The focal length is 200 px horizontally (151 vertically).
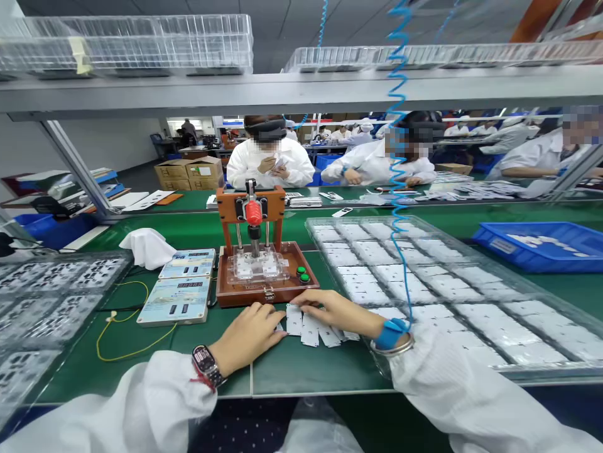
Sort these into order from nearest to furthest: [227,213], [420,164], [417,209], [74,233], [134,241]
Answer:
[227,213]
[134,241]
[74,233]
[420,164]
[417,209]

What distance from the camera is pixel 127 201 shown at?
850 millimetres

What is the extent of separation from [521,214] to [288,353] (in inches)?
61.75

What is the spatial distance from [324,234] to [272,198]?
0.333 m

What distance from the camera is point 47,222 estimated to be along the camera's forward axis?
1.768 feet

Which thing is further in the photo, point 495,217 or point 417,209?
point 495,217

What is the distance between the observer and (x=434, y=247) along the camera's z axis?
648mm

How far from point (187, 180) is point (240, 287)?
198.1 cm

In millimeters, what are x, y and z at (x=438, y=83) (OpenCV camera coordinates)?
(235, -337, 405)

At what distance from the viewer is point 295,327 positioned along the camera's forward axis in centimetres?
35.4

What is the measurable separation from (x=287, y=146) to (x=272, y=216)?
33.46 inches

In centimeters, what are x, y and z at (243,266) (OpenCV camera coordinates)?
(-12.0, 10.7, 38.5)

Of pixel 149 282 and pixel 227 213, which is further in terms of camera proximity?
pixel 149 282

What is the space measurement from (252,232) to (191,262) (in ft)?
0.794

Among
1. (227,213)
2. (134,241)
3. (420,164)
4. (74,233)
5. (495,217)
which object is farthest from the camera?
(495,217)

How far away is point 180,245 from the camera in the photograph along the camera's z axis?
1000 millimetres

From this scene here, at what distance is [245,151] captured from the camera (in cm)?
101.4

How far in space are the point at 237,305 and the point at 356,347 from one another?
0.731 feet

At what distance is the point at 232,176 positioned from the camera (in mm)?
1030

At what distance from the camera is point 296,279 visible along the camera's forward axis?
0.440 m

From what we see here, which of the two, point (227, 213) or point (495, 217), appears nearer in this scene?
point (227, 213)

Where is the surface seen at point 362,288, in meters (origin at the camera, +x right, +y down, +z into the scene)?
(0.120, 0.172, 0.453)

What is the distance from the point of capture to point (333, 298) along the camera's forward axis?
1.101ft
